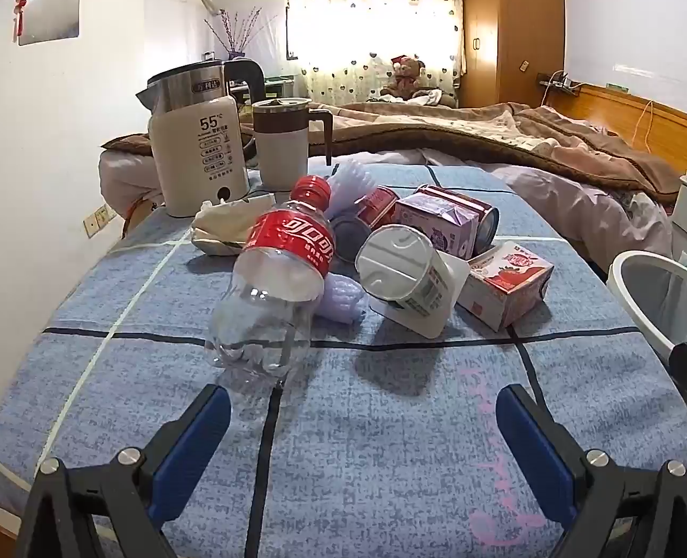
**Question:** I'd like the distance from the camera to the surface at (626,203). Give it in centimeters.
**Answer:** The surface at (626,203) sits about 68.4 centimeters away.

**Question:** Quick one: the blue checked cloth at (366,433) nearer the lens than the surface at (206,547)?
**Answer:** No

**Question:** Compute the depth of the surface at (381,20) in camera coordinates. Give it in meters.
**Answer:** About 2.127 meters from the camera.

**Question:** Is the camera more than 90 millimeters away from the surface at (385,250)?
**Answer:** Yes

